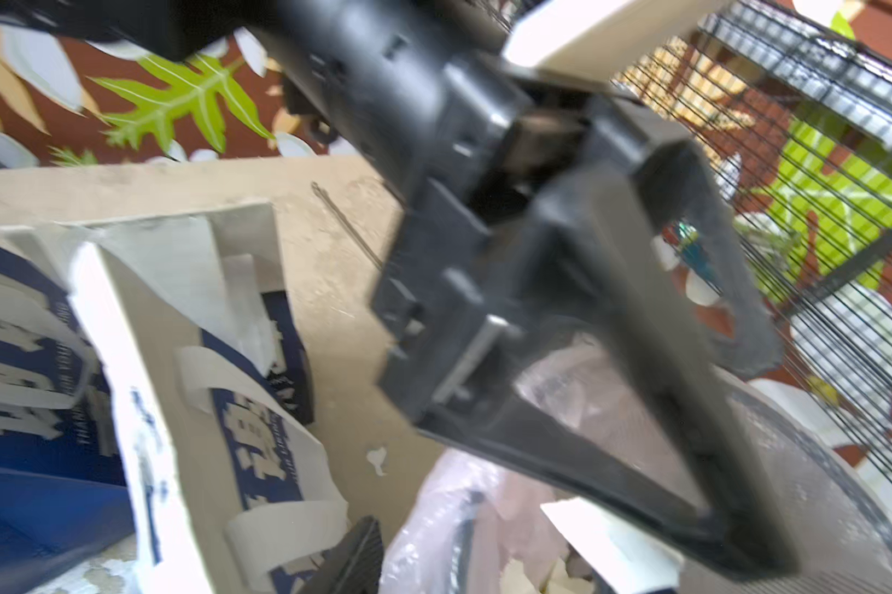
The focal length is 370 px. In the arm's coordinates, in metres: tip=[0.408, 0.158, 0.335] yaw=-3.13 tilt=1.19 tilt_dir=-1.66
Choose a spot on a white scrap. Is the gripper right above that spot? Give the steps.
White scrap: pixel (603, 546)
Spot straight below the gripper: (449, 574)
Gap right in the image ≈ 0.024 m
Gap up in the image ≈ -0.003 m
Image right, in the arm's axes = (cos(yaw), sin(yaw)) = (cos(-3.13), sin(-3.13)) = (-1.000, -0.012)
Image up, in the arm's axes = (-sin(yaw), cos(yaw)) = (0.012, -1.000)
Move = gap right × image right + gap up × image up = 0.024 × (-1.000, -0.012) + (-0.003) × (0.012, -1.000) = (-0.024, 0.003) m
Goal = tip + move = (0.408, 0.158) + (-0.024, 0.003) = (0.384, 0.161) m
Distance to move = √((-0.024)² + 0.003²) = 0.024 m
Lined up (within 0.02 m)? 0.024 ≥ 0.02, so no
